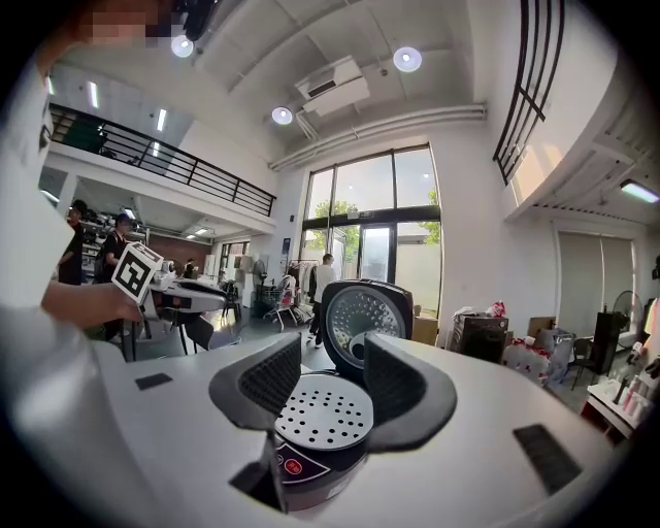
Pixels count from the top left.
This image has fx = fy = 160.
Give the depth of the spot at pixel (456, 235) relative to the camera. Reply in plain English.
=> Depth: 2.3 m.
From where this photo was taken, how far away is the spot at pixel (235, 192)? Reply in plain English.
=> Roughly 3.9 m.
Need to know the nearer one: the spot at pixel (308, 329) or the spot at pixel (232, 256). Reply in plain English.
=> The spot at pixel (308, 329) is closest.
